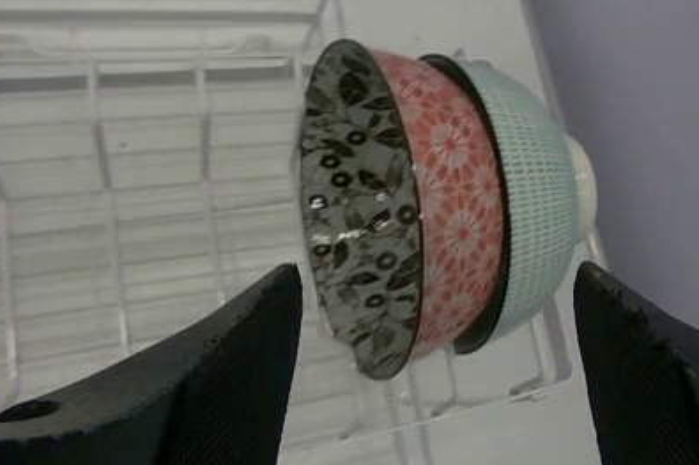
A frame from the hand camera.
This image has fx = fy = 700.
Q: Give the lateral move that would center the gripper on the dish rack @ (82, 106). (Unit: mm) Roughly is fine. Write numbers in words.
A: Two hundred sixty millimetres to the left
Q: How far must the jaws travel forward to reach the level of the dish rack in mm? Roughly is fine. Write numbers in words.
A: Two hundred seventy-seven millimetres
